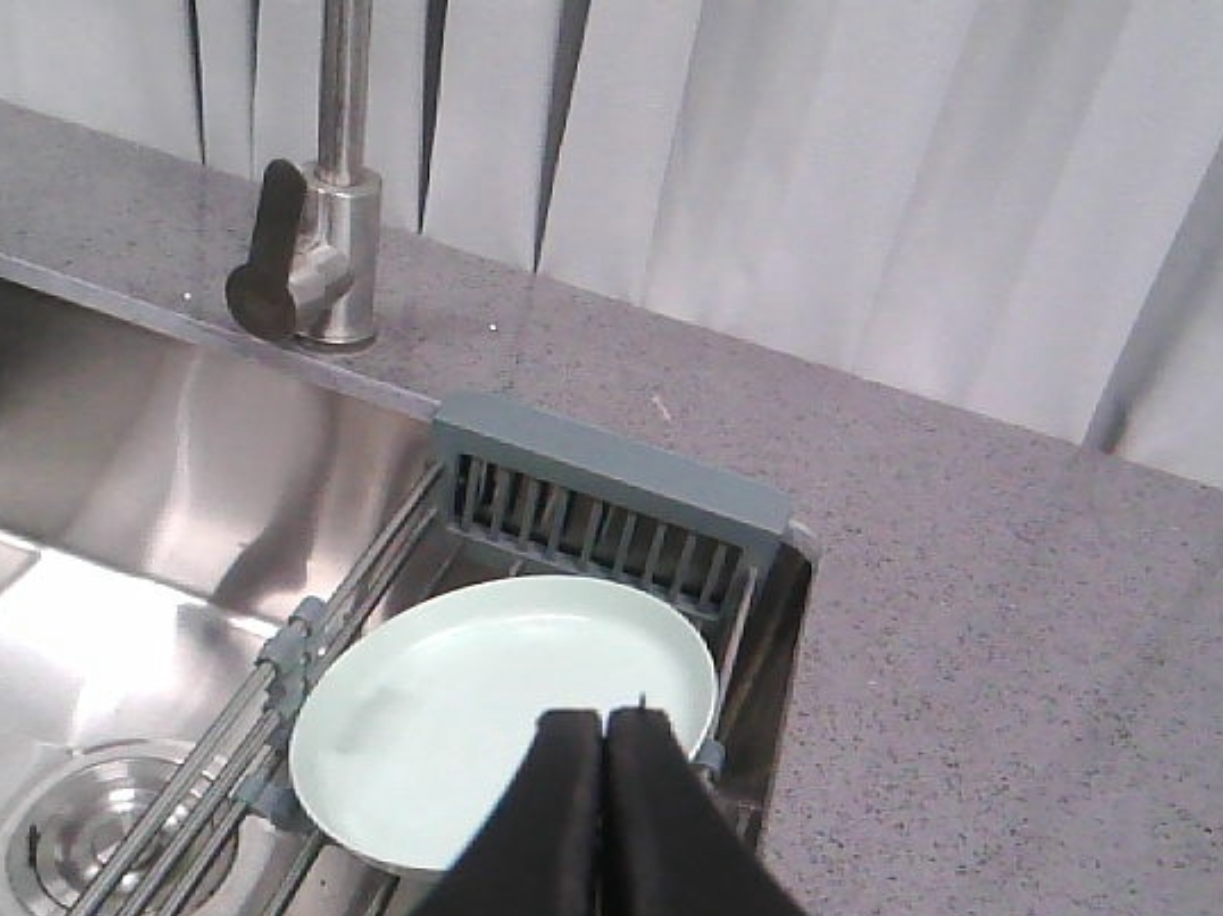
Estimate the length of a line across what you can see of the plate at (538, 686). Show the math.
Physical span ≈ 18.0 cm
Edges: (301, 798), (684, 618)
Span in pixels = √((684 - 301)² + (798 - 618)²) = 423 px
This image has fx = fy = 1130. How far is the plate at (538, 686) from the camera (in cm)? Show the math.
Depth = focal length · physical span / span in pixels = 1130 · 18.0 / 423 = 48.1 cm
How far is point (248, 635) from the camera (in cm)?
68.3
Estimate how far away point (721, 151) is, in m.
0.67
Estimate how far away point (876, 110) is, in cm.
62.3
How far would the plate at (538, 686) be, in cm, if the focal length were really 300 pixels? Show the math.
Depth = focal length · physical span / span in pixels = 300 · 18.0 / 423 = 12.8 cm
